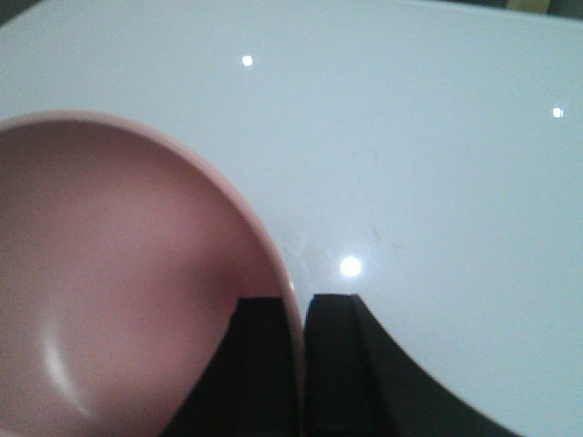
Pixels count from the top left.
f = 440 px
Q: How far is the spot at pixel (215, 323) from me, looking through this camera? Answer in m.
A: 0.159 m
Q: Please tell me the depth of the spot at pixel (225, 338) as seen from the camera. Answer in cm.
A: 9.8 cm
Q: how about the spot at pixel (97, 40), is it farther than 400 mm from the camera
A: Yep
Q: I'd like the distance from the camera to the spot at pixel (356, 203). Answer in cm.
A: 38.3 cm
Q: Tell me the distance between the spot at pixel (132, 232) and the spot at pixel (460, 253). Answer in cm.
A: 26.0 cm
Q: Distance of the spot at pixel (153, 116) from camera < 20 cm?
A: Nope
